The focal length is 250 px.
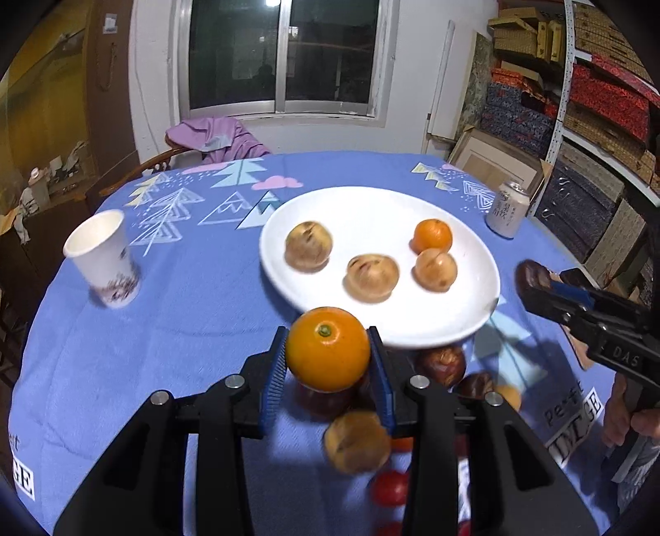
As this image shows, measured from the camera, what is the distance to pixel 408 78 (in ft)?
3.50

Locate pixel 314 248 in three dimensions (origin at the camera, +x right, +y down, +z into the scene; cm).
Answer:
(-1.0, -2.1, 22.9)

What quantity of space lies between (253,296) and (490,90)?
1806mm

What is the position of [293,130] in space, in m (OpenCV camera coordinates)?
(-0.174, -0.754, 1.198)

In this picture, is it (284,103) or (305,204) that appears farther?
(284,103)

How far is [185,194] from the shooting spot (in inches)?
15.04

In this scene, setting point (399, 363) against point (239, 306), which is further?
point (239, 306)

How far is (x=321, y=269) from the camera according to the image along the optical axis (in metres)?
0.26

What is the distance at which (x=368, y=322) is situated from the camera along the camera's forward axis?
0.21 m

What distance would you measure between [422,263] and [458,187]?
0.36 meters

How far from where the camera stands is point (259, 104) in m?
1.14

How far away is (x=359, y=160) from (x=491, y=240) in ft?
1.07

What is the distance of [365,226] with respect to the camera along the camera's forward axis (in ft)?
1.06

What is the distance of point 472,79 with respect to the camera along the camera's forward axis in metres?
1.03

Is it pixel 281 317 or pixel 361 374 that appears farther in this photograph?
pixel 281 317

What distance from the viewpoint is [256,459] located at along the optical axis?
12.8 cm

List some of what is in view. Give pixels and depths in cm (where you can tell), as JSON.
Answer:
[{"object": "white plate", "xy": [371, 205], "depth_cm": 34.4}, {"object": "small orange", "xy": [432, 235], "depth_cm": 26.1}, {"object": "paper cup", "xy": [103, 257]}, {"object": "round table", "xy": [164, 330], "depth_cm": 19.2}]

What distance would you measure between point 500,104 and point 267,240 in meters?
1.67
